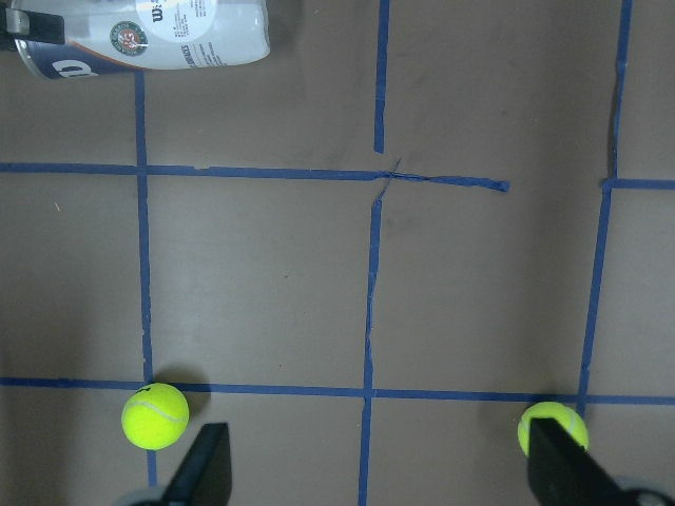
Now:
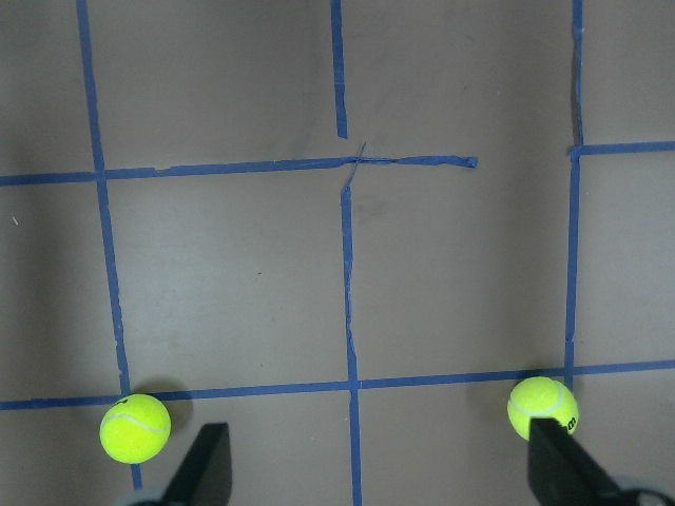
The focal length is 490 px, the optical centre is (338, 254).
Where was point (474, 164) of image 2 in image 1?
[505, 189]
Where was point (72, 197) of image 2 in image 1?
[113, 189]
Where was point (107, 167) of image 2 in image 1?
[149, 162]
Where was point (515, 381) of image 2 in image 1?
[527, 403]
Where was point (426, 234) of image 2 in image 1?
[452, 252]
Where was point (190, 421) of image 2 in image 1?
[207, 413]
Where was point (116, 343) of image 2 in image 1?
[143, 332]
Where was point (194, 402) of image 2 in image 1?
[212, 395]
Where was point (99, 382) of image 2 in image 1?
[124, 368]
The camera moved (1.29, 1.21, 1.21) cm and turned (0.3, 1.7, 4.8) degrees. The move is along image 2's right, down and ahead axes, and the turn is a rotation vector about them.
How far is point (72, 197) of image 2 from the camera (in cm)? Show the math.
Same point in image 1: (113, 189)
Lens distortion: small
With the camera's turn undone = (113, 189) rotated by (-0.3, -1.7, -4.8) degrees = (91, 211)
Parallax in x = 91 - 72 = 19 px
Pixels from centre = 91 - 338 = -247 px
Depth = (focal length * move right - pixels from centre * move ahead) / parallax = (490 * 1.29 - (-247) * 1.21) / 19 = (632.1 - (-298.87)) / 19 = 930.97 / 19 = 49.0 cm
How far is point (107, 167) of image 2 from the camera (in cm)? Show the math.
Same point in image 1: (149, 162)
Lens distortion: small
With the camera's turn undone = (149, 162) rotated by (-0.3, -1.7, -4.8) degrees = (125, 180)
Parallax in x = 125 - 107 = 18 px
Pixels from centre = 125 - 338 = -213 px
Depth = (focal length * move right - pixels from centre * move ahead) / parallax = (490 * 1.29 - (-213) * 1.21) / 18 = (632.1 - (-257.73)) / 18 = 889.83 / 18 = 49.4 cm
